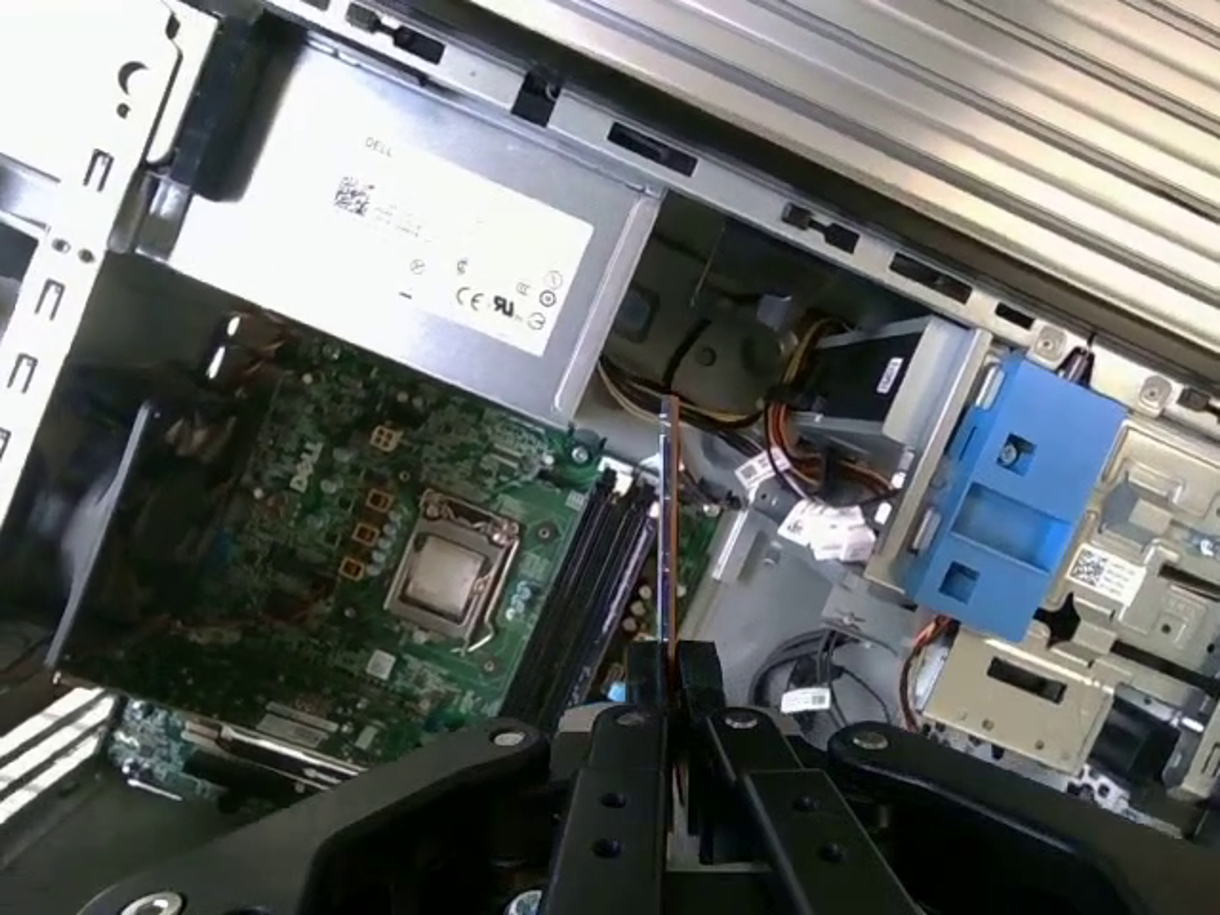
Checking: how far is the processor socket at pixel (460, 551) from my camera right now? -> 37.6 centimetres.
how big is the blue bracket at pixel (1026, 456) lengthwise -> 8.0 centimetres.
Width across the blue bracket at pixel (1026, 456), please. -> 4.3 centimetres.
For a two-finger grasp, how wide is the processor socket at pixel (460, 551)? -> 5.0 centimetres.
